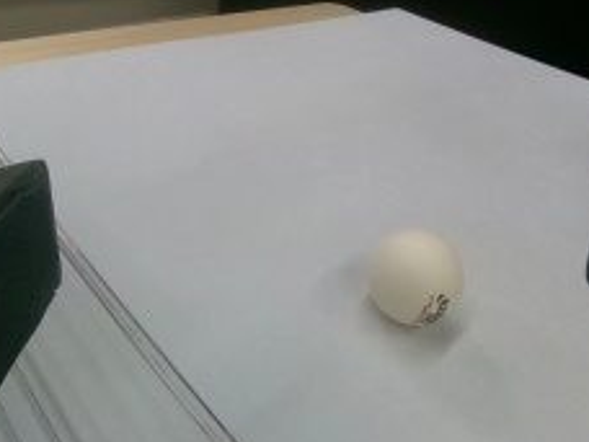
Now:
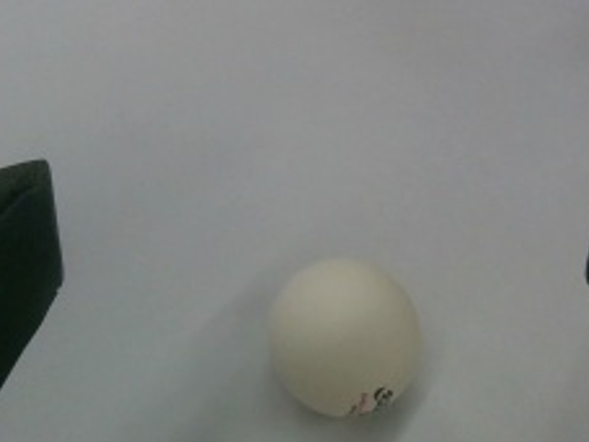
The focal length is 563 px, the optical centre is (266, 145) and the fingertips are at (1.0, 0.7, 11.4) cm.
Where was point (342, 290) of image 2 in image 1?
[415, 241]
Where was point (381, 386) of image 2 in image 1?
[441, 293]
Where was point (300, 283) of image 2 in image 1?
[388, 239]
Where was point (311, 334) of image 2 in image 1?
[397, 262]
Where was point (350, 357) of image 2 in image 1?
[421, 274]
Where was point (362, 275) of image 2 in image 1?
[427, 236]
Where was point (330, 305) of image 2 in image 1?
[409, 247]
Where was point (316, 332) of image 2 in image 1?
[400, 260]
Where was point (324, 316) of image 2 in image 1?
[403, 256]
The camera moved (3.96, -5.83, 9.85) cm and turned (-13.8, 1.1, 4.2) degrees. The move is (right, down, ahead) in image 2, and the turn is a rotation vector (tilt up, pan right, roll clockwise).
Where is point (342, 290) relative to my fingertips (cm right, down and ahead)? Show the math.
Match in image 1: (415, 241)
Lens distortion: small
Corrected for the turn = (415, 241) rotated by (13.8, -1.1, -4.2) degrees = (404, 94)
Shift in y = 94 − 290 = -196 px
Pixels from centre = 94 − 145 = -51 px
Depth = (focal length × move down − pixels from centre × move ahead) / shift = (563 × (-5.83) − (-51) × 9.85) / (-196) = (-3282.29 − (-502.35)) / (-196) = -2779.94 / (-196) = 14.2 cm
Right of the camera = (x − centre x) × depth / focal length = (342 − 266) × 14.2 / 563 = 1.9 cm
Down from the camera = (y − centre y) × depth / focal length = (290 − 145) × 14.2 / 563 = 3.7 cm
From the fingertips = (right, down, depth) − fingertips = (1.9, 3.7, 14.2) − (1.0, 0.7, 11.4) = (0.9, 3.0, 2.8) cm
Between the fingers? no
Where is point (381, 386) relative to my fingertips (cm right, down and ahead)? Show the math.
Match in image 1: (441, 293)
Lens distortion: small
Corrected for the turn = (441, 293) rotated by (13.8, -1.1, -4.2) degrees = (429, 142)
Shift in y = 142 − 386 = -244 px
Pixels from centre = 142 − 145 = -3 px
Depth = (focal length × move down − pixels from centre × move ahead) / shift = (563 × (-5.83) − (-3) × 9.85) / (-244) = (-3282.29 − (-29.55)) / (-244) = -3252.74 / (-244) = 13.3 cm
Right of the camera = (x − centre x) × depth / focal length = (381 − 266) × 13.3 / 563 = 2.7 cm
Down from the camera = (y − centre y) × depth / focal length = (386 − 145) × 13.3 / 563 = 5.7 cm
From the fingertips = (right, down, depth) − fingertips = (2.7, 5.7, 13.3) − (1.0, 0.7, 11.4) = (1.7, 5.0, 1.9) cm
Between the fingers? no
